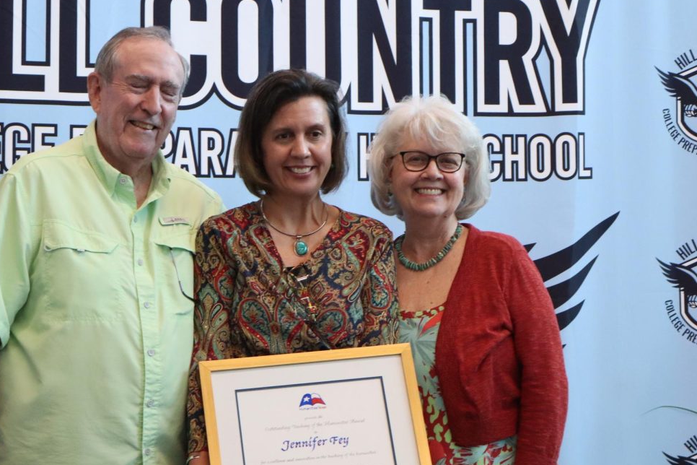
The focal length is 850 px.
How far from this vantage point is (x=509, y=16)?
3.11 meters

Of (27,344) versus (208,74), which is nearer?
(27,344)

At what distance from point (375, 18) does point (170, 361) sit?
5.26 feet

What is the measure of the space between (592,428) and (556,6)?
155 centimetres

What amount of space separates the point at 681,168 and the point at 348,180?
127 cm

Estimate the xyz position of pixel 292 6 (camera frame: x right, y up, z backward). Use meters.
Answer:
(-0.19, 0.78, -2.93)

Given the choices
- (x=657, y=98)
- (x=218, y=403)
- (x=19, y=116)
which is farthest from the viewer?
(x=657, y=98)

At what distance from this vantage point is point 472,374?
1900 millimetres

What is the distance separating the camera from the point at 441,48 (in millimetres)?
3060

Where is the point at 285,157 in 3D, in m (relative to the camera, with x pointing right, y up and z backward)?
(-0.14, 0.17, -1.94)

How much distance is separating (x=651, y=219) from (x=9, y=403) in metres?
2.33

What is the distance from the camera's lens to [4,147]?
107 inches

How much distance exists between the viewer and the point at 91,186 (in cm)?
193

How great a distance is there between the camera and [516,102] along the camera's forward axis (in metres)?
3.09

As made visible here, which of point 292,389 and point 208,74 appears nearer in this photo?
point 292,389

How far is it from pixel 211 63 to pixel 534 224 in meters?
1.28

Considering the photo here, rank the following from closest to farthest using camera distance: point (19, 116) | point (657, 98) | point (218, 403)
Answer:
point (218, 403) → point (19, 116) → point (657, 98)

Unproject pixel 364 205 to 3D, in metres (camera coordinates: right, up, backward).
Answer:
(0.06, 0.10, -2.99)

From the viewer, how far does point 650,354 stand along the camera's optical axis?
3.17m

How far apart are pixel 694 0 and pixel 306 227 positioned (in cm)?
206

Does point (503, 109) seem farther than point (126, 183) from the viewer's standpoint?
Yes

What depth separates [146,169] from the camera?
6.74 feet

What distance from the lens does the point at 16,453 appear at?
6.06ft
